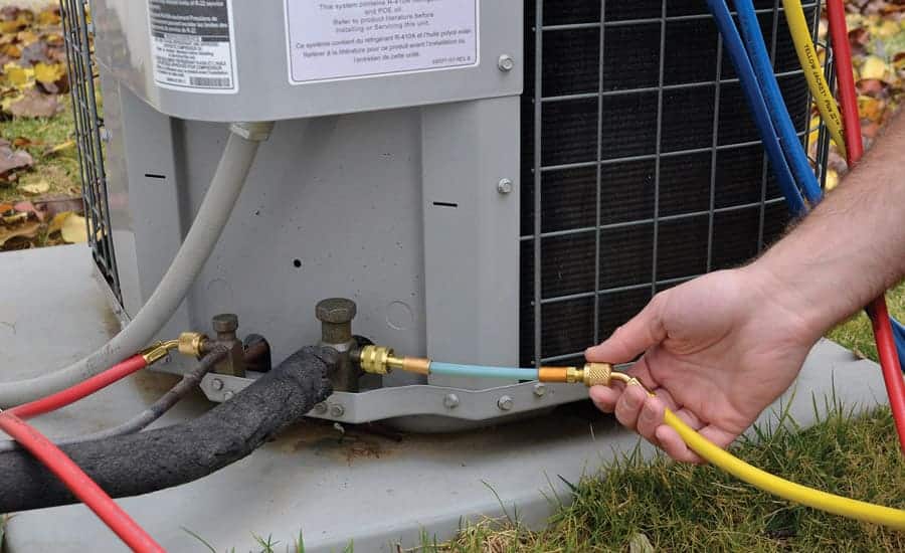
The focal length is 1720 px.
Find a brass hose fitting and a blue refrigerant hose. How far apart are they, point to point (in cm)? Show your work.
Brass hose fitting: at (583, 375), depth ≈ 123.6 cm
Blue refrigerant hose: at (482, 371), depth ≈ 124.7 cm
Difference across the image ≈ 7.3 cm
Depth difference = 124.7 - 123.6 = 1.1 cm
Straight-line distance = sqrt(difference across the image^2 + depth difference^2) = sqrt(7.3^2 + 1.1^2) = 7.4 cm
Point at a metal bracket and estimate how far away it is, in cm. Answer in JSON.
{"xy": [418, 401], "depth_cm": 130.5}
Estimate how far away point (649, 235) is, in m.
1.323
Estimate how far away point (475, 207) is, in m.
1.242
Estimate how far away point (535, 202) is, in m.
1.269
